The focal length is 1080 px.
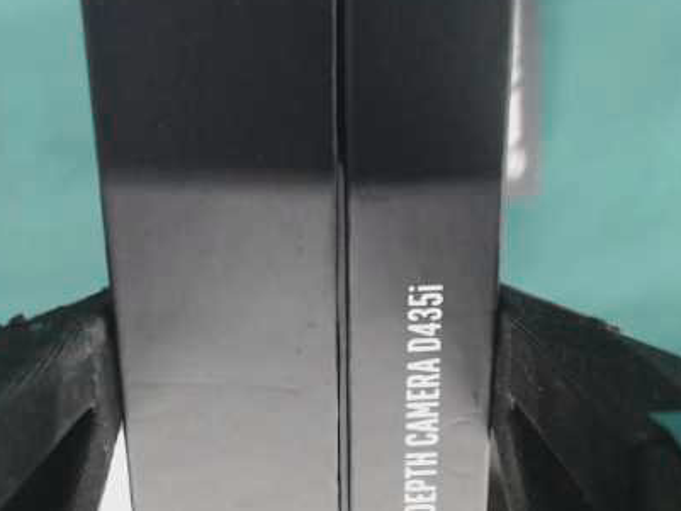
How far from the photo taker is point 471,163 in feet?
0.473

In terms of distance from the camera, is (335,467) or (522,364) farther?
(335,467)

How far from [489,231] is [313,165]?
0.026m

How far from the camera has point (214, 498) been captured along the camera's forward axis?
159 mm

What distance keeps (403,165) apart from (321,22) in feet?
0.071

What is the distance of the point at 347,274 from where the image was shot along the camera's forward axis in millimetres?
149

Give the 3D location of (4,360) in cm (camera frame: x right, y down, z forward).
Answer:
(-3.9, 1.2, 12.3)

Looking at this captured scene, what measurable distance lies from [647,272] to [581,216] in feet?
0.162

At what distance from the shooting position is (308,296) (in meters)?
0.149

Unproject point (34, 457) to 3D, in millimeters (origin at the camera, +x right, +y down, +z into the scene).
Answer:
(-36, 24, 125)

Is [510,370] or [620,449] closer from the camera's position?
[620,449]

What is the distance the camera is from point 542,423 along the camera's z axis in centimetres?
13.1

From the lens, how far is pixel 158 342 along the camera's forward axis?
15.1 cm

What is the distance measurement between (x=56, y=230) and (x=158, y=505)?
34.2 centimetres

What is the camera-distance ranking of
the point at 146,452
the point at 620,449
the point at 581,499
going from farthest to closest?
the point at 146,452
the point at 581,499
the point at 620,449

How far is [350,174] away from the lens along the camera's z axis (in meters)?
0.144

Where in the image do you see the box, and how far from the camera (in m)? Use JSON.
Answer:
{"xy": [308, 260], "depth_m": 0.148}

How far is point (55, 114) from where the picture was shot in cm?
45.7
